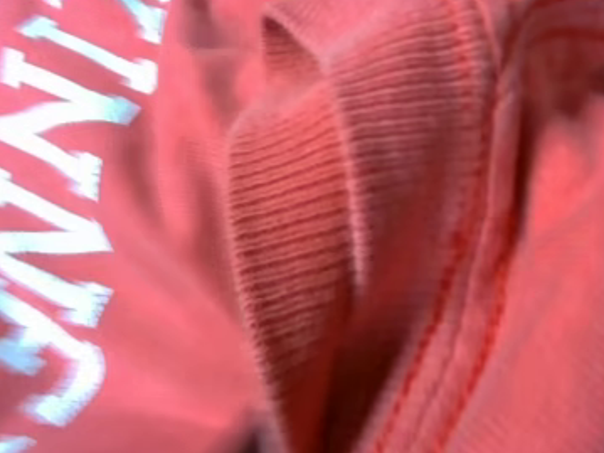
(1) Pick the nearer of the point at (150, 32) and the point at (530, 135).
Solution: the point at (530, 135)
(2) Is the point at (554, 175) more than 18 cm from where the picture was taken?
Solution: no
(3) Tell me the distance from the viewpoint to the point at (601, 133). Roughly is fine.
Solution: 8 cm
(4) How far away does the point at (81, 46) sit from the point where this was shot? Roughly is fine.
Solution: 13 cm
